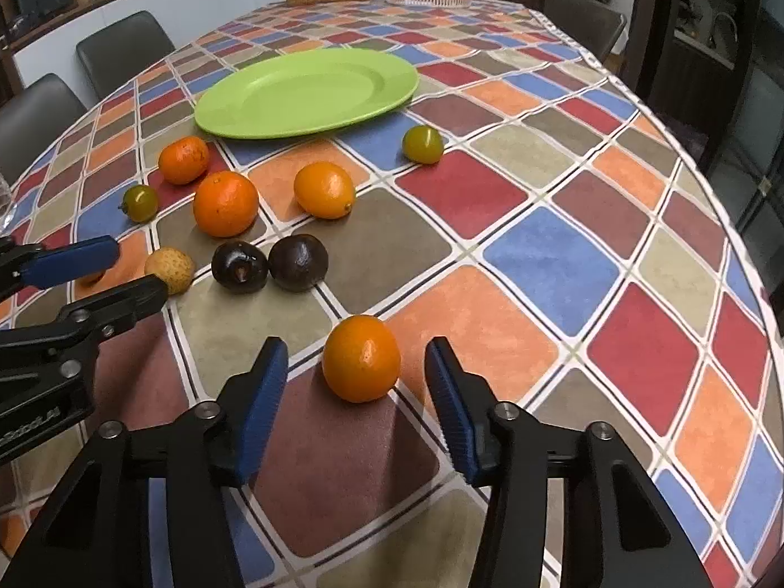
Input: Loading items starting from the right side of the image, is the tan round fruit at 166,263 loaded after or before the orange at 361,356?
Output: after
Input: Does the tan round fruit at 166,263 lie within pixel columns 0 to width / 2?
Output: yes
